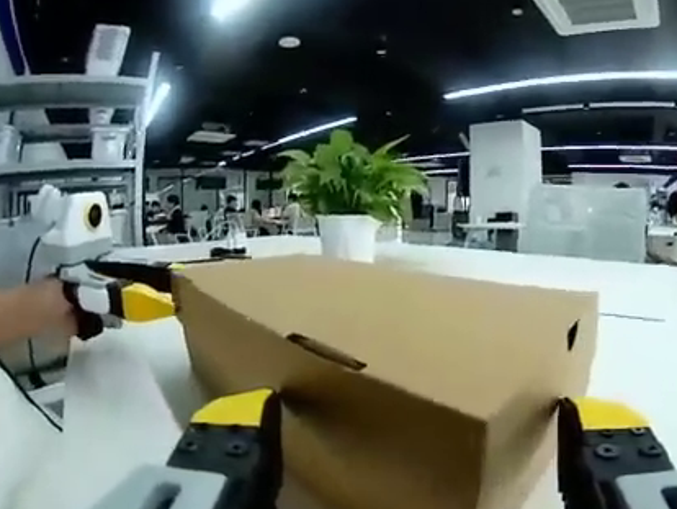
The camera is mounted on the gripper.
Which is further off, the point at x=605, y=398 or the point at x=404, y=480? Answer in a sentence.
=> Seen from the camera, of the point at x=605, y=398 and the point at x=404, y=480 the further one is the point at x=605, y=398.
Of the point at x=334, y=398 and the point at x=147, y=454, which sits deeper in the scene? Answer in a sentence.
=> Between the point at x=334, y=398 and the point at x=147, y=454, the one lying at greater depth is the point at x=147, y=454.
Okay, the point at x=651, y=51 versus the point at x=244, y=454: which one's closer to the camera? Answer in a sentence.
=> When the point at x=651, y=51 and the point at x=244, y=454 are compared by distance to the camera, the closer is the point at x=244, y=454.
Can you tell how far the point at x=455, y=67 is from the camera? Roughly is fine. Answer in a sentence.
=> The point at x=455, y=67 has a depth from the camera of 129 inches.
